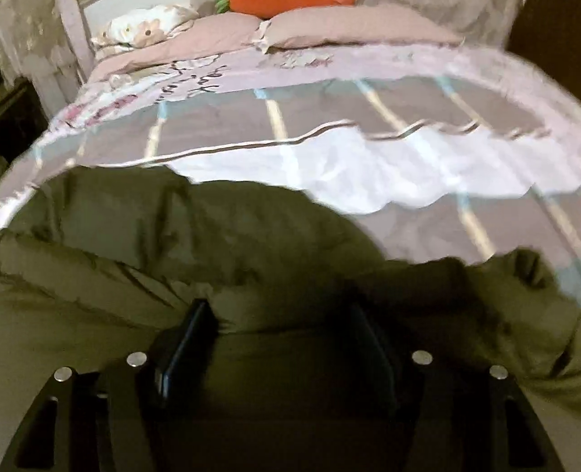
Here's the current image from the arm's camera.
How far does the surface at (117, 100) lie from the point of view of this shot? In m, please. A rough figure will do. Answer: I'd say 0.61 metres.
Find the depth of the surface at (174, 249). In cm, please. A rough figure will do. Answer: Looks like 14 centimetres.
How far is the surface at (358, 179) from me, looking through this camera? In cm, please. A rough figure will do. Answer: About 32 centimetres.
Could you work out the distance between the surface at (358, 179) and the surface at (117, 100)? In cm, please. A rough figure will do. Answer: 72 centimetres
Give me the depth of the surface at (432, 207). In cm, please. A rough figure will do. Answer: About 29 centimetres from the camera.
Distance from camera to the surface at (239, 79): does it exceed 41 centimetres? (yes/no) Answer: yes
